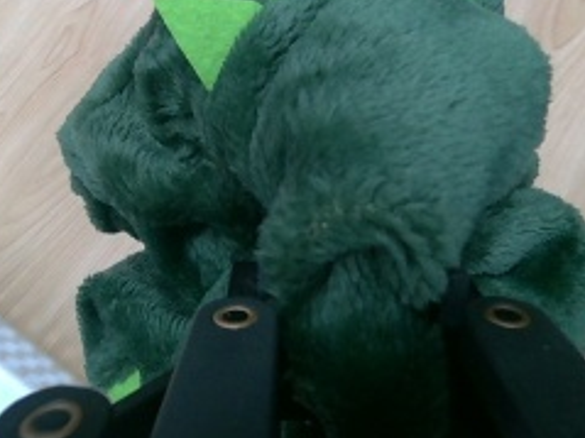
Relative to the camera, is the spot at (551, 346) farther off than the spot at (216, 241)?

No

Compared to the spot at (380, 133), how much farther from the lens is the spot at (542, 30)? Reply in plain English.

242 millimetres.

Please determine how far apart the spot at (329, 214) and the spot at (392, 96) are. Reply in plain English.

The distance is about 22 millimetres.

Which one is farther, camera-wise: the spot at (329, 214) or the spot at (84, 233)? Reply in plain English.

Looks like the spot at (84, 233).

